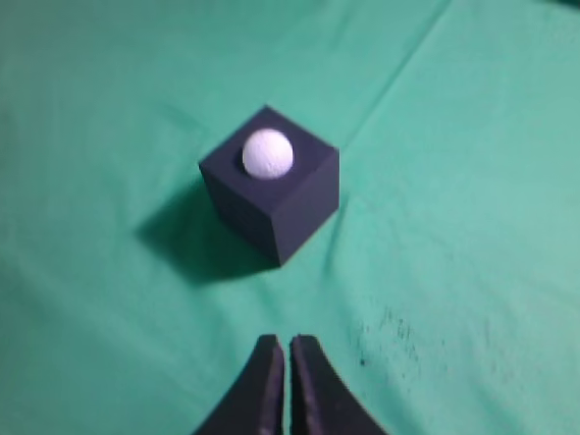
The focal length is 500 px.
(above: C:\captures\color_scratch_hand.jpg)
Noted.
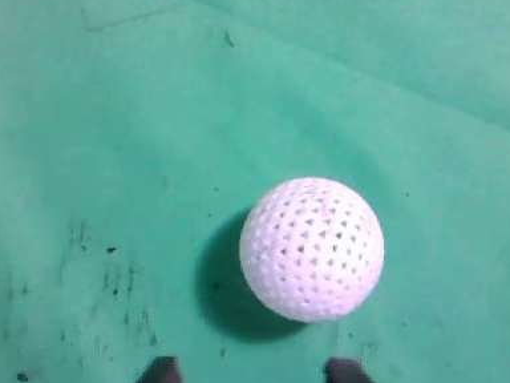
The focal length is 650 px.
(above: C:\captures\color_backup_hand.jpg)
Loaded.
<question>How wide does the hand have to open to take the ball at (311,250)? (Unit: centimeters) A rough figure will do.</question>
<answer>4</answer>
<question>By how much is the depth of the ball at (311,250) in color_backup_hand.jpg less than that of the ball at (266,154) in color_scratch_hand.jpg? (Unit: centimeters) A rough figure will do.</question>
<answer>21</answer>
